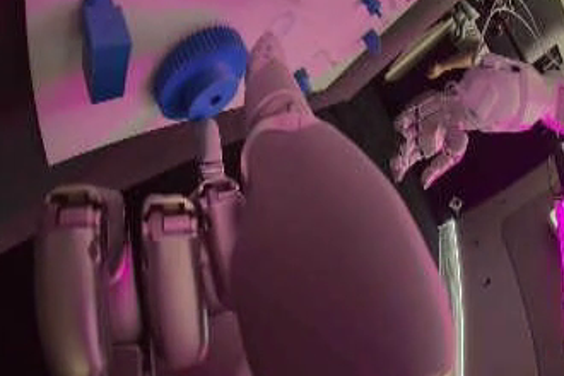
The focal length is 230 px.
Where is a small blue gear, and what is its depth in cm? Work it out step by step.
Pixel: (200, 77)
Endpoints: (161, 108), (242, 43)
Size in pixels = sqrt((242 - 161)^2 + (108 - 43)^2) = 104 px
Actual size: about 5.5 cm
Depth = focal length * actual size / size in pixels = 230 * 5.5 / 104 = 12.2 cm
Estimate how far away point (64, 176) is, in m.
0.123
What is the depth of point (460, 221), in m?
2.164
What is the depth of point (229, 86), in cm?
13.1
